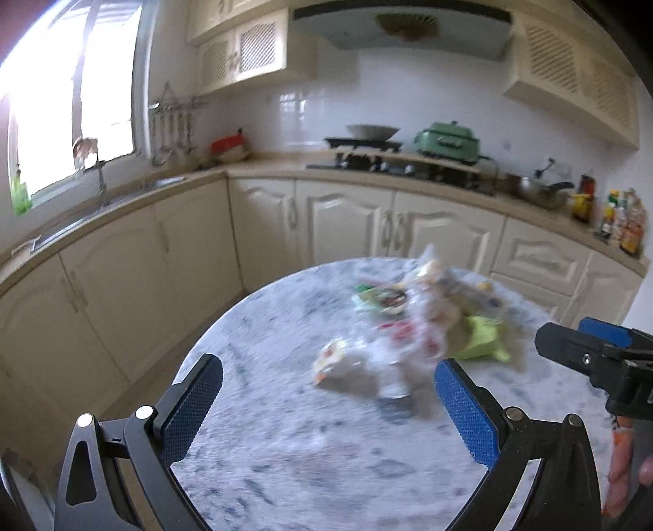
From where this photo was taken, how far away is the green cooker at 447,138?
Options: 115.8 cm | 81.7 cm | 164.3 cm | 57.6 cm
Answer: 81.7 cm
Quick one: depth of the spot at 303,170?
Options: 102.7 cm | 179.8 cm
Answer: 102.7 cm
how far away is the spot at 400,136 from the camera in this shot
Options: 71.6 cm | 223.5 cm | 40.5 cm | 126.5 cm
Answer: 126.5 cm
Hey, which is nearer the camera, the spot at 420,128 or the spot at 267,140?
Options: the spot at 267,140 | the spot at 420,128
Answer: the spot at 420,128
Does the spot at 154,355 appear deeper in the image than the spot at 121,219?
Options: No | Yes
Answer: Yes
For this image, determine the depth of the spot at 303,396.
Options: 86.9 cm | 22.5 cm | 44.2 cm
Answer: 22.5 cm
